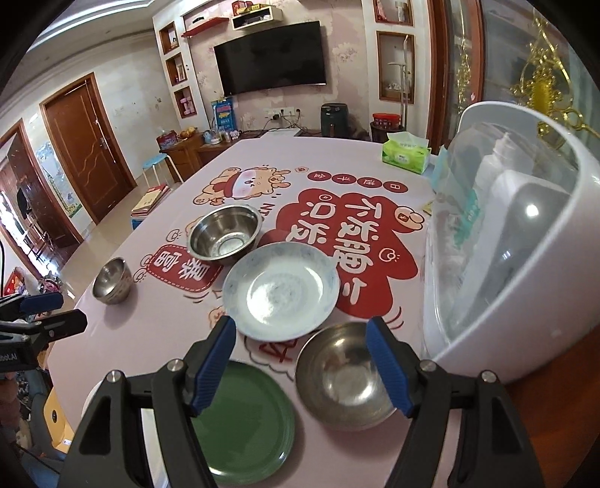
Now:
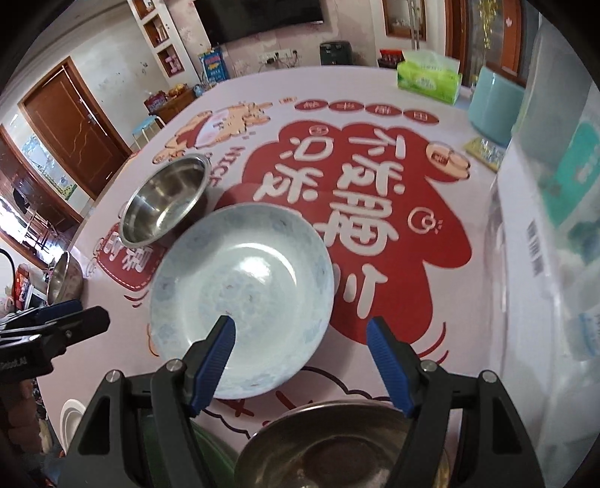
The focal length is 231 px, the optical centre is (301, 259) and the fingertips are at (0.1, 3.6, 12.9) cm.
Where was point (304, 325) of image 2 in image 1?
[322, 305]
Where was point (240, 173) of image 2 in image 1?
[274, 222]
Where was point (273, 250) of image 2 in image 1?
[302, 268]
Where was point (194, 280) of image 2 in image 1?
[252, 284]
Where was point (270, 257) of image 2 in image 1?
[300, 271]
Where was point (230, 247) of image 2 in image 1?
[274, 266]
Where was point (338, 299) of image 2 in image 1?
[340, 294]
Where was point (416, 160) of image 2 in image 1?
[387, 219]
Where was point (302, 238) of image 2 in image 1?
[320, 262]
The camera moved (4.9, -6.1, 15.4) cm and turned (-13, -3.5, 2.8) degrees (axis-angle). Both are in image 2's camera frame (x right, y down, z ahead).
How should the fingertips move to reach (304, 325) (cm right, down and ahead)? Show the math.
Same point in image 1: (322, 305)
Lens distortion: small
With the camera's turn undone = (322, 305) rotated by (13, 3.5, -2.8) degrees = (337, 251)
Disparity in y = 251 - 325 = -74 px
Pixels from centre = 251 - 259 = -8 px
Depth = (focal length · move down - pixels from centre · move ahead) / disparity = (231 · (-6.1) - (-8) · 15.4) / (-74) = (-1409.1 - (-123.2)) / (-74) = -1285.9 / (-74) = 17.4 cm
Right of the camera = (x - centre x) · depth / focal length = (304 - 301) · 17.4 / 231 = 0.2 cm
Down from the camera = (y - centre y) · depth / focal length = (325 - 259) · 17.4 / 231 = 5.0 cm
From the fingertips = (right, down, depth) - fingertips = (0.2, 5.0, 17.4) - (0.1, 3.6, 12.9) = (0.1, 1.4, 4.5) cm
Between the fingers? no
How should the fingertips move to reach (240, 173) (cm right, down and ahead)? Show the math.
Same point in image 1: (274, 222)
Lens distortion: too large to triangulate
Depth by eye ≈ 29.1 cm
Right of the camera ≈ -8.3 cm
Down from the camera ≈ -11.7 cm
From the fingertips = (right, down, depth) - fingertips = (-8.3, -11.7, 29.1) - (0.1, 3.6, 12.9) = (-8.4, -15.3, 16.2) cm
Between the fingers? no
